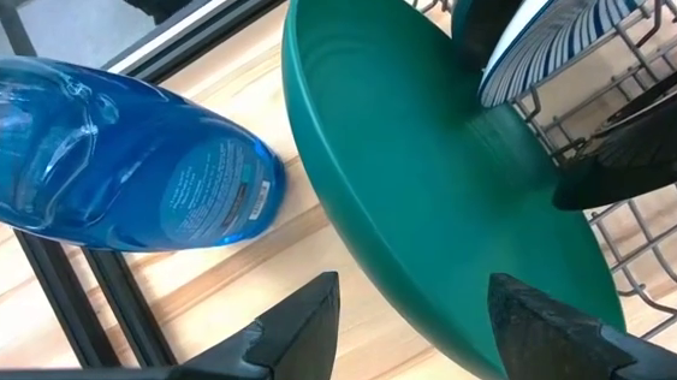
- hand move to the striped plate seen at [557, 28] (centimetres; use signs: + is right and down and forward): (+8, -8, +12)
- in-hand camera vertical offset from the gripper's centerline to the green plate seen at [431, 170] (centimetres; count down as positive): -1
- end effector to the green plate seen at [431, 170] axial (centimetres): 10
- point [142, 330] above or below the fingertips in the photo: below
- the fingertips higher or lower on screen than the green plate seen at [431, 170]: lower
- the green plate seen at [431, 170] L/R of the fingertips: right
